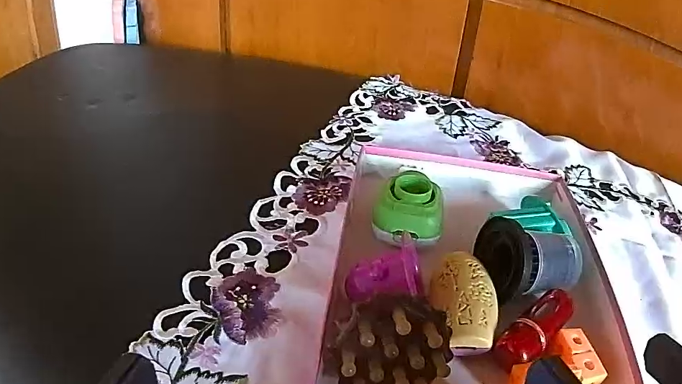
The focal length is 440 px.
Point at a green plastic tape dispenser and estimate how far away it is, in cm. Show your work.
Position in the image: (408, 207)
Endpoints: (375, 203), (442, 208)
Size in pixels = sqrt((442 - 375)^2 + (208 - 203)^2) = 67 px
Physical size ≈ 4.7 cm
Distance = focal length * physical size / size in pixels = 440 * 4.7 / 67 = 30.9 cm
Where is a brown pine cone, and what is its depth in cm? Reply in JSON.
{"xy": [390, 354], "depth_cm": 20.0}
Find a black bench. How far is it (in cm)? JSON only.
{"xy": [92, 170], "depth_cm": 38.9}
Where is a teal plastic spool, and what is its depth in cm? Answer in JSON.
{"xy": [538, 217], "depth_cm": 30.3}
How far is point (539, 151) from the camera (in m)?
0.463
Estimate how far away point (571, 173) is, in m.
0.434
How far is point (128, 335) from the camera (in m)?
0.249
